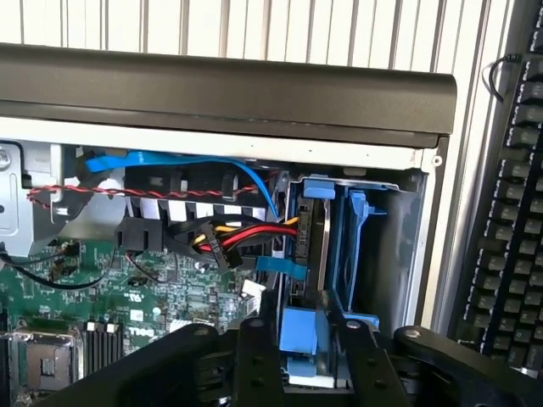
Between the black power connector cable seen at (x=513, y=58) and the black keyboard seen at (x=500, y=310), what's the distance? roughly 0.235 meters
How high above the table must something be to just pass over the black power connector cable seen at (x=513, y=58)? roughly 0.018 meters
